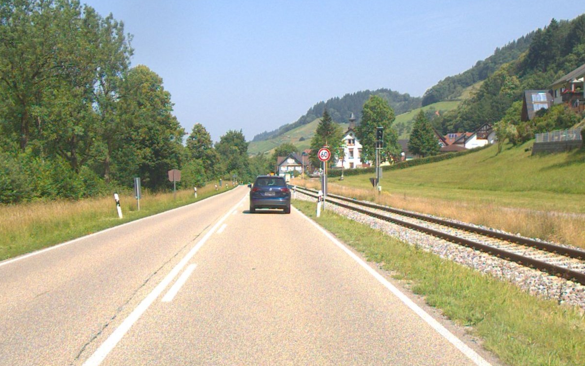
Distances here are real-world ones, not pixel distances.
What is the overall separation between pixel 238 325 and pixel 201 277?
4263 millimetres

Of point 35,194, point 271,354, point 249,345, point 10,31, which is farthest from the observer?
point 10,31

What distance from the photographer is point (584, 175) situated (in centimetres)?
5367

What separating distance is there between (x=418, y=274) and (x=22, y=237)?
1113 centimetres

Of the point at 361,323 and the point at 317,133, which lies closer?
the point at 361,323

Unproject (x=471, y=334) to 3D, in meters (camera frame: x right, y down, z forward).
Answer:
(1.80, 1.45, 7.96)

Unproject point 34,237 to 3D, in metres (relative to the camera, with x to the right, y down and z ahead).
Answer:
(-6.76, 1.36, 20.62)

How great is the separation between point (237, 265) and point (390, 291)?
3.95 metres

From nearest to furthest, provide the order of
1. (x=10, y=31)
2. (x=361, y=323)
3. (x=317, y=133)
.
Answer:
(x=361, y=323)
(x=317, y=133)
(x=10, y=31)

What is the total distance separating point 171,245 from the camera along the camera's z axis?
63.0 ft

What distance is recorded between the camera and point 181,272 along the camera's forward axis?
1327 centimetres

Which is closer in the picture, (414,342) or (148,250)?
(414,342)

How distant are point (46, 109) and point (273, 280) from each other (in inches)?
2549

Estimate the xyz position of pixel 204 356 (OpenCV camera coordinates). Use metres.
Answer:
(-0.78, 1.46, 6.94)

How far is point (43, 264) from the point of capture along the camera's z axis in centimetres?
1501

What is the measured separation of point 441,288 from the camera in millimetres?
11260

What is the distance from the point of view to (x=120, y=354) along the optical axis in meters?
6.97

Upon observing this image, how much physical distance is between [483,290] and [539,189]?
44.9 metres

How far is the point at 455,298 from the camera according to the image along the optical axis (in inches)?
399

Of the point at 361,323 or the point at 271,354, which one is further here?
the point at 361,323

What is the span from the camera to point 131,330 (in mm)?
8042

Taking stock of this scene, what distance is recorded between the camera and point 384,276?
42.8 ft

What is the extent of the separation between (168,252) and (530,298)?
28.1ft
